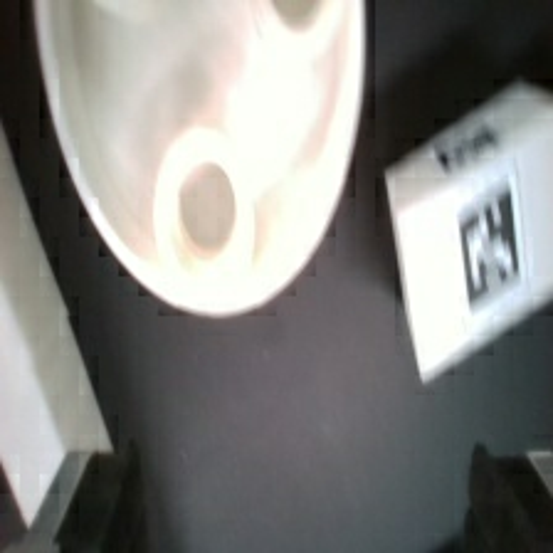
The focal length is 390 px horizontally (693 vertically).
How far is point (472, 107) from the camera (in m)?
0.17
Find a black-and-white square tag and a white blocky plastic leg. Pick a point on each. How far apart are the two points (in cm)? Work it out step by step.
Black-and-white square tag: pixel (487, 230), depth ≈ 14.0 cm
White blocky plastic leg: pixel (48, 408), depth ≈ 13.6 cm
Difference across the image ≈ 15.9 cm
Depth difference = 14.0 − 13.6 = 0.4 cm
Total distance = √(difference across the image² + depth difference²) = √(15.9² + 0.4²) = 15.9 cm
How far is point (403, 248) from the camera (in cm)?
13.8
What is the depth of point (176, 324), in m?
0.17
